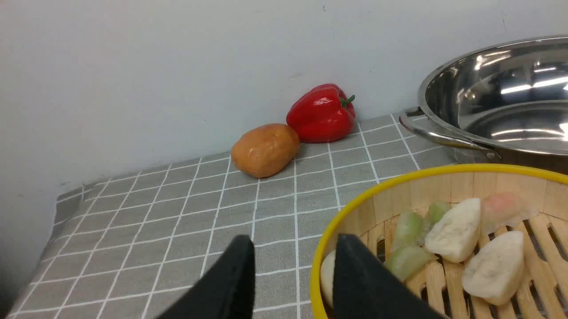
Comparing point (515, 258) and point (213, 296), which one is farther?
point (515, 258)

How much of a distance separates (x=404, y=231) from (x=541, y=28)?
0.395 m

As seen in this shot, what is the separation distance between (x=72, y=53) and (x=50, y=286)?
29.2cm

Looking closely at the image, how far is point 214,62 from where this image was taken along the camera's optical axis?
0.535m

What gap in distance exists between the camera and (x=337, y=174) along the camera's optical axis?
1.557 feet

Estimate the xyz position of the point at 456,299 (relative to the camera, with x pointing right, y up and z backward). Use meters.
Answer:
(0.115, -0.091, -0.271)

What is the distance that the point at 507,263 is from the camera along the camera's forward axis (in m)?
0.261

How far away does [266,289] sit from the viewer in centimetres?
34.9

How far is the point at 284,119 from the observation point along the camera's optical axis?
0.582m

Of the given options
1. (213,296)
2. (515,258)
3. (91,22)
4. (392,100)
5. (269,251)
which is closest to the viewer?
(213,296)

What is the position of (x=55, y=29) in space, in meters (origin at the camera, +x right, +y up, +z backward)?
(-0.290, 0.171, -0.506)

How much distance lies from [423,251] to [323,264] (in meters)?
0.080

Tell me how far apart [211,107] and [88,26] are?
0.181m

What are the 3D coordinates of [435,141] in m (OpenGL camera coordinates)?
(0.135, 0.021, -0.362)

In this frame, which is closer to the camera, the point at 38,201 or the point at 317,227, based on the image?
the point at 317,227

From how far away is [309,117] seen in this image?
524mm

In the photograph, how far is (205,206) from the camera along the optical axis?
1.590ft

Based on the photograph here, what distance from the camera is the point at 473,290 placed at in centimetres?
26.0

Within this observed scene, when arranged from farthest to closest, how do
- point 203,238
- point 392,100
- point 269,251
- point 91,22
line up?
point 392,100 → point 91,22 → point 203,238 → point 269,251

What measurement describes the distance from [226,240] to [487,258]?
247mm

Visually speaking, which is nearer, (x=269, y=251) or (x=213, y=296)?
(x=213, y=296)

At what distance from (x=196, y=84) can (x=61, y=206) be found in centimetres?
28.3

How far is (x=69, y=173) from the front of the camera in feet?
2.023
